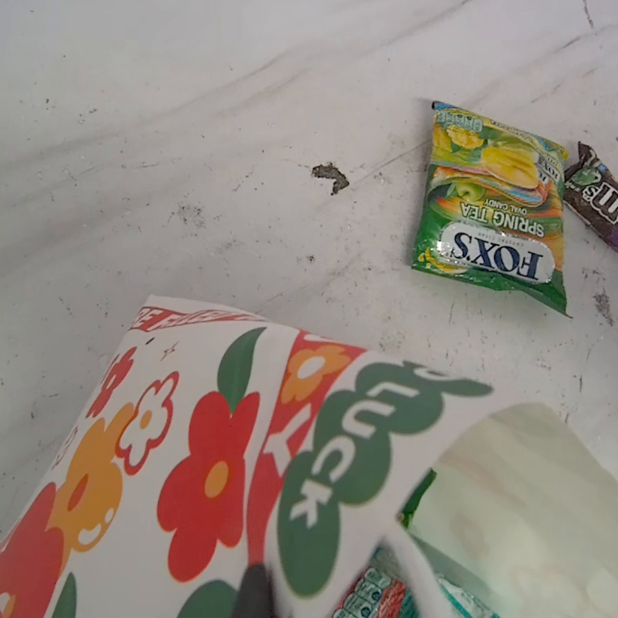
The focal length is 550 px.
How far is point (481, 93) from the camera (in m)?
0.521
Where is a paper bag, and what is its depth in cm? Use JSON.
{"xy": [258, 439], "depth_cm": 11.9}
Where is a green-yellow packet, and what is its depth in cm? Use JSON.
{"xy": [491, 229], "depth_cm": 44.2}
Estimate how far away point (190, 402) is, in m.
0.148
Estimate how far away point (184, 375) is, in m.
0.158
